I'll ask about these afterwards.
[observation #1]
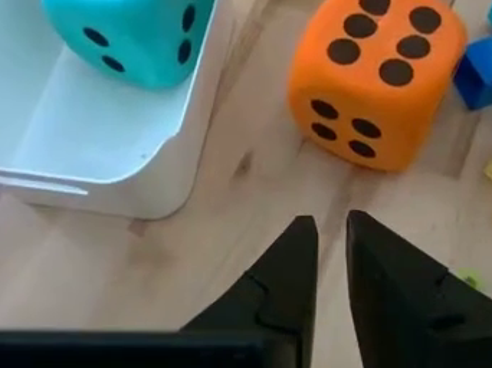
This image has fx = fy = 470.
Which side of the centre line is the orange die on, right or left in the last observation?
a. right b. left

a

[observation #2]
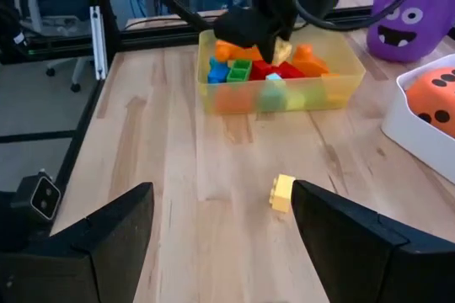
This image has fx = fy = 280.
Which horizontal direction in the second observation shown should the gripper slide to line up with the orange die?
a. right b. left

a

